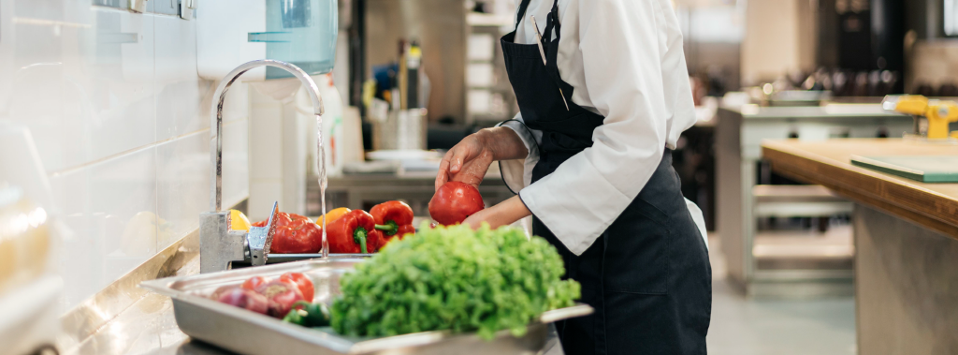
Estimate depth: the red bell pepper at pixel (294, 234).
Approximately 173.8 cm.
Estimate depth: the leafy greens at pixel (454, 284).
Approximately 113.7 cm.
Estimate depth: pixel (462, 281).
Approximately 113.6 cm.
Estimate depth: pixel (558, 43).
Approximately 159.5 cm.
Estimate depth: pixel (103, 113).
Approximately 145.9 cm.
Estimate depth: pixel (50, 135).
Approximately 132.2 cm.
